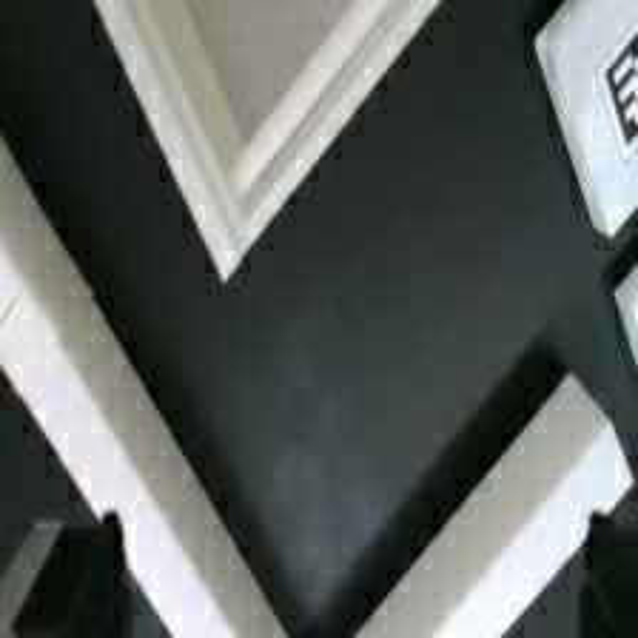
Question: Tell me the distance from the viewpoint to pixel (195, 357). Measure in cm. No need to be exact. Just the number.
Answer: 20

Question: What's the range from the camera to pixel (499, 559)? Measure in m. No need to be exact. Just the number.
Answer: 0.19

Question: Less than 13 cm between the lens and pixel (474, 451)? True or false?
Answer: false

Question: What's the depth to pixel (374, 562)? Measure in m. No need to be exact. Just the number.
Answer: 0.22

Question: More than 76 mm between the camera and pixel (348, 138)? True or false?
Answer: true

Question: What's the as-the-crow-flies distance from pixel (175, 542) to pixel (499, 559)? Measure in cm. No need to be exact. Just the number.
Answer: 13

